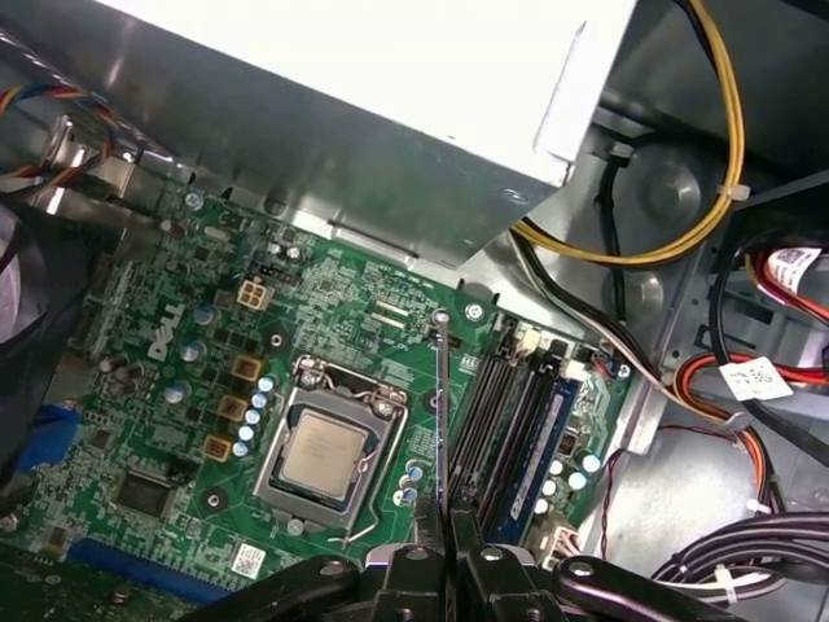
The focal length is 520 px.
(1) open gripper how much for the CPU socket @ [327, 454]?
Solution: 1.8 inches.
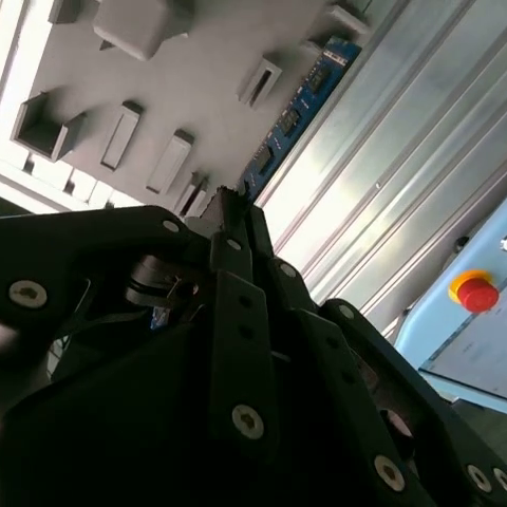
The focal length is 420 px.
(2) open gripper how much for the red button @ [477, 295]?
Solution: 1.2 inches.
